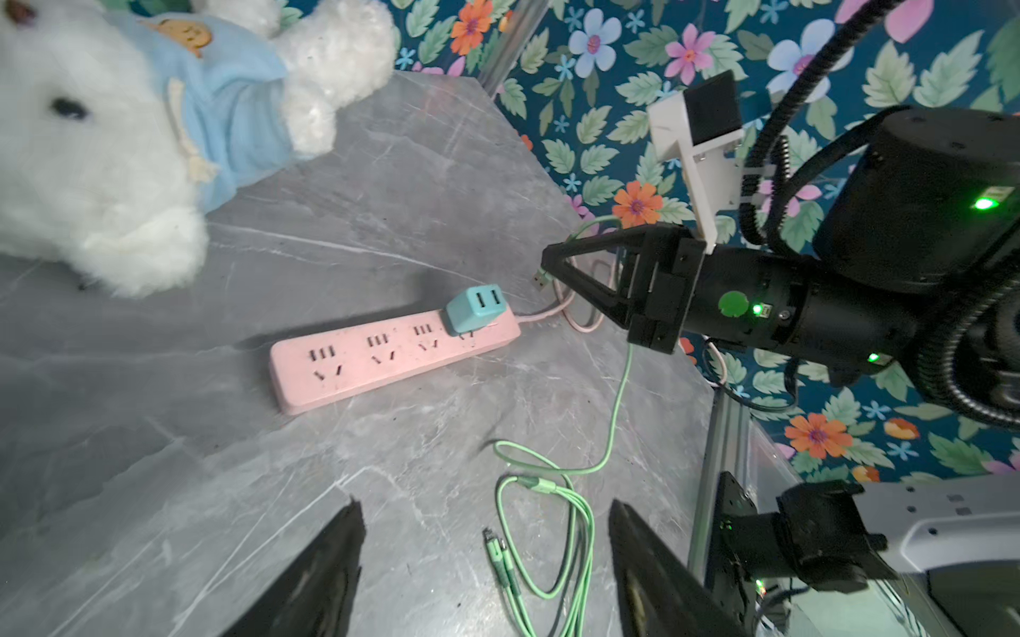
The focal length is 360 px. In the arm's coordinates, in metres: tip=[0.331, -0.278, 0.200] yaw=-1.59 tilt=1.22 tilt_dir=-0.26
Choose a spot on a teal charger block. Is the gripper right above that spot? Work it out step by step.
Teal charger block: at (473, 310)
Going straight down, the gripper lands at: (327, 580)
Offset right in the picture: about 0.050 m
Offset up in the picture: about 0.169 m
Picture right, in the arm's axes = (cos(yaw), sin(yaw)) = (cos(-1.59), sin(-1.59)) = (-0.019, -1.000)
Picture up, in the arm's axes = (-sin(yaw), cos(yaw)) = (1.000, -0.019)
Move = offset right * picture right + offset up * picture up = 0.050 * (-0.019, -1.000) + 0.169 * (1.000, -0.019) = (0.168, -0.053) m
Goal = tip + move = (0.331, -0.278) + (0.168, -0.053) = (0.499, -0.331) m
Distance to move = sqrt(0.168^2 + (-0.053)^2) = 0.176 m
Lined up (within 0.02 m)? 0.176 >= 0.02, so no
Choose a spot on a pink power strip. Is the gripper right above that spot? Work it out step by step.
Pink power strip: at (327, 366)
Going straight down, the gripper lands at: (327, 580)
Offset right in the picture: about -0.039 m
Offset up in the picture: about 0.113 m
Picture right, in the arm's axes = (cos(yaw), sin(yaw)) = (cos(-1.59), sin(-1.59)) = (-0.019, -1.000)
Picture up, in the arm's axes = (-sin(yaw), cos(yaw)) = (1.000, -0.019)
Move = offset right * picture right + offset up * picture up = -0.039 * (-0.019, -1.000) + 0.113 * (1.000, -0.019) = (0.114, 0.037) m
Goal = tip + move = (0.331, -0.278) + (0.114, 0.037) = (0.445, -0.241) m
Distance to move = sqrt(0.114^2 + 0.037^2) = 0.120 m
Lined up (within 0.02 m)? 0.120 >= 0.02, so no
